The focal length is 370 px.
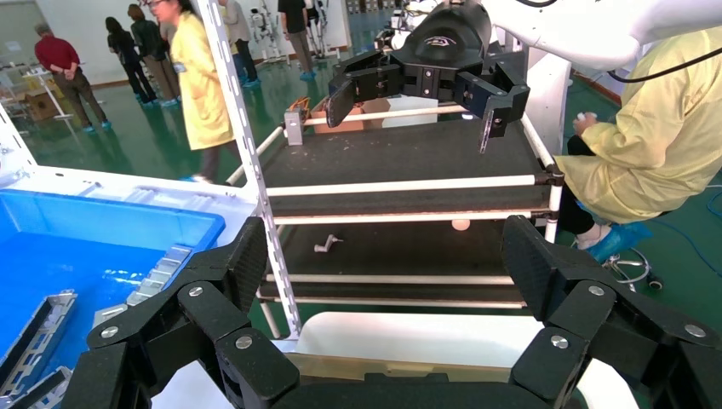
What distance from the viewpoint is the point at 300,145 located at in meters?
1.674

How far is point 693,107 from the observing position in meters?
0.985

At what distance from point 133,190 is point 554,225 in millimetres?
1135

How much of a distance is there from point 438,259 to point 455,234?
0.187 meters

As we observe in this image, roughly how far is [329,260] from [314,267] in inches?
2.72

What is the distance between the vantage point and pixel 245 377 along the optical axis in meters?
0.077

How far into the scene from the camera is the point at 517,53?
1902 millimetres

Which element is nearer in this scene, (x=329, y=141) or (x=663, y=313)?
(x=663, y=313)

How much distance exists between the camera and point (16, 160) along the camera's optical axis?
681mm

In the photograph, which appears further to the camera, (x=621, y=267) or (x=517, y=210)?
(x=621, y=267)

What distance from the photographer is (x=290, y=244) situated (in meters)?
1.571

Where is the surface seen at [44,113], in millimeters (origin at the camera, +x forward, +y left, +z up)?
(4977, 4302, 1292)

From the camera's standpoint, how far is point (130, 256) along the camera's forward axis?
53.0 centimetres

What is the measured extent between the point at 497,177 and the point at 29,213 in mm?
1063

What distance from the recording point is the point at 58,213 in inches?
21.31

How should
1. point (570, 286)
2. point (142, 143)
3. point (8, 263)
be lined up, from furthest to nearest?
point (142, 143), point (8, 263), point (570, 286)

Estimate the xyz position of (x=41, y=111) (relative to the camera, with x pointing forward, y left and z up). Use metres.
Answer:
(4.964, 4.336, 1.323)

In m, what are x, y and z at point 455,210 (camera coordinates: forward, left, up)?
(1.149, -0.288, -0.003)

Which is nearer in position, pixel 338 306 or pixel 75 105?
pixel 338 306

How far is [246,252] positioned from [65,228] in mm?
584

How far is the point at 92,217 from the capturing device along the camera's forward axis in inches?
21.13

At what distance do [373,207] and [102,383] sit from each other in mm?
1120

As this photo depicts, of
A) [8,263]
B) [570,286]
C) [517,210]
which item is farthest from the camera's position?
[517,210]
